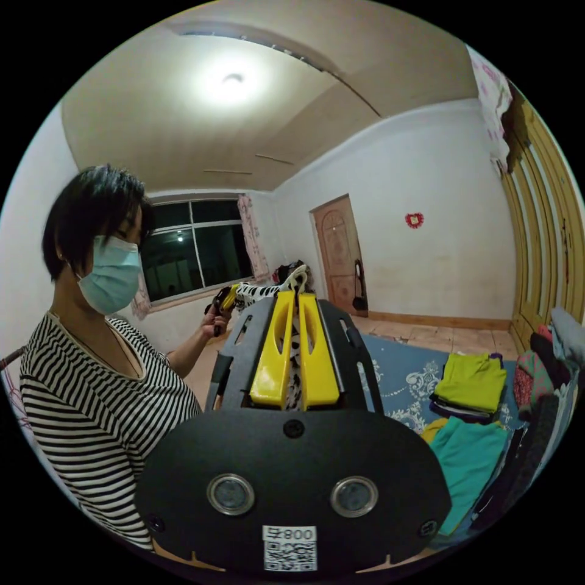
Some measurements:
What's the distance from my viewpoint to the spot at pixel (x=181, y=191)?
It's about 9.2 feet away.
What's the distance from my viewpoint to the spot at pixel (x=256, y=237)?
It's about 12.9 feet away.
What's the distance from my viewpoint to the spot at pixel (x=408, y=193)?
It's about 6.4 feet away.
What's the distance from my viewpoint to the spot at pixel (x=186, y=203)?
It's about 10.2 feet away.
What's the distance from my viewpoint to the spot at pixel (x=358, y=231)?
It's about 9.3 feet away.
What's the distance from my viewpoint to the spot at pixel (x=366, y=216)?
It's about 8.6 feet away.
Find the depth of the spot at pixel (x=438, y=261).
Close to 6.3 feet.
